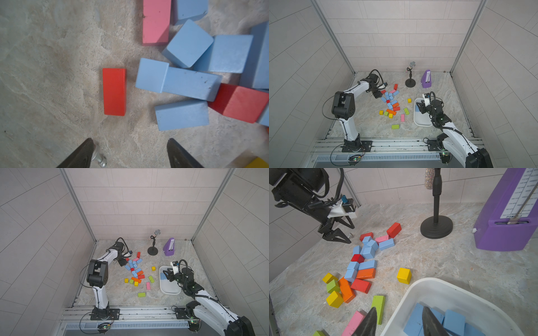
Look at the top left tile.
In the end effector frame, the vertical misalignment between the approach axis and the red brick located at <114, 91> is 3 cm up.
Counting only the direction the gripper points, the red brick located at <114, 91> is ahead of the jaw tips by 4 cm.
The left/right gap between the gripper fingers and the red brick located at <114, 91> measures 2 cm to the left.
